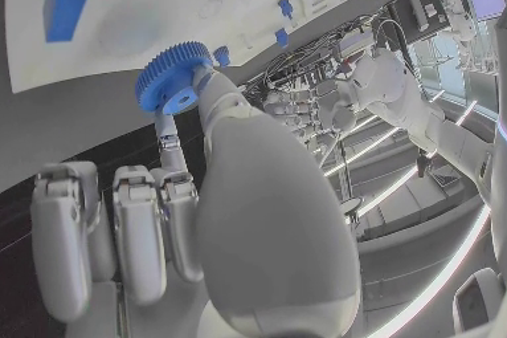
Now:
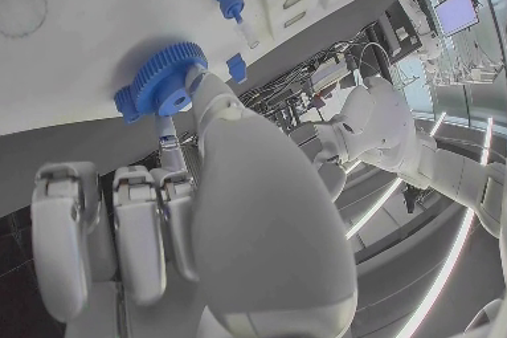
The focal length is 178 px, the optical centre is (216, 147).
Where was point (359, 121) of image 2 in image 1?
[365, 78]
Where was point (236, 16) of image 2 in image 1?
[288, 14]
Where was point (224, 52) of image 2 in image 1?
[274, 28]
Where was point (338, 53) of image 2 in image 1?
[362, 25]
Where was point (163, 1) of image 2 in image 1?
[257, 7]
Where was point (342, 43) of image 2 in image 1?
[366, 16]
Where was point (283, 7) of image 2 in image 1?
[312, 4]
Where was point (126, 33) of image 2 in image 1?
[237, 20]
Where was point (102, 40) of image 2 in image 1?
[227, 22]
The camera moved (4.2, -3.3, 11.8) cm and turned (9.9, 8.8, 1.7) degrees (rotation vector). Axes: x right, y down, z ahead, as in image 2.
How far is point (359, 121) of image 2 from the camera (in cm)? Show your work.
Match in image 1: (365, 78)
Lens distortion: too large to triangulate
Estimated depth ≈ 19.1 cm
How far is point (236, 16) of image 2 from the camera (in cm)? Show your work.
Match in image 1: (288, 14)
Lens distortion: too large to triangulate
Estimated depth ≈ 9.3 cm
